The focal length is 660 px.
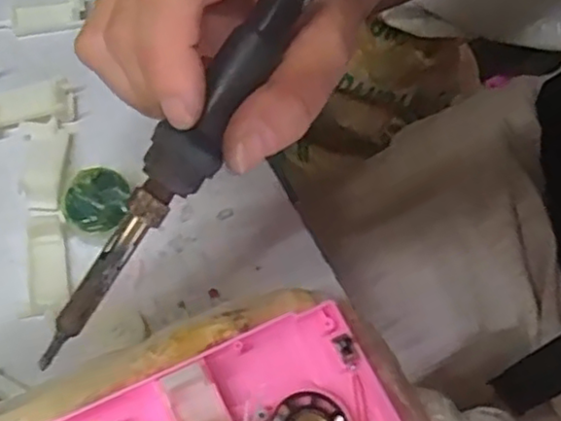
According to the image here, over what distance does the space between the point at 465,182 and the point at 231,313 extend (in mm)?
208

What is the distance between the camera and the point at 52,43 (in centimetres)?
34.2

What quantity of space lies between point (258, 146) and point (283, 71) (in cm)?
2.7

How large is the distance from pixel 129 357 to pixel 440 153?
10.28 inches

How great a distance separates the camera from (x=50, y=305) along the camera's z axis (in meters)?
0.281

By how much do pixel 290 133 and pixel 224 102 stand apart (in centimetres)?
2.2

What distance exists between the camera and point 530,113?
1.450 ft

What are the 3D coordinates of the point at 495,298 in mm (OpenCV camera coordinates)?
(118, 49, 397)

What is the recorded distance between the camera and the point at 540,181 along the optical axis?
0.419 meters

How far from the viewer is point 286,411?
244 millimetres

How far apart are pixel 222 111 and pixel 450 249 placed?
8.93 inches

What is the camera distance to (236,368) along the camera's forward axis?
25.4cm

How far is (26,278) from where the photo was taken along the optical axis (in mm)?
284

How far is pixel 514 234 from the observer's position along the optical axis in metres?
0.402

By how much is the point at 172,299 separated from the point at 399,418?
0.107 m

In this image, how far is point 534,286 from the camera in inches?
15.82

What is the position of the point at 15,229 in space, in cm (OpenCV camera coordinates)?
(-12.3, 0.9, 29.3)

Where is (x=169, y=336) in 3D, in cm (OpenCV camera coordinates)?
(-4.2, 4.7, 24.4)
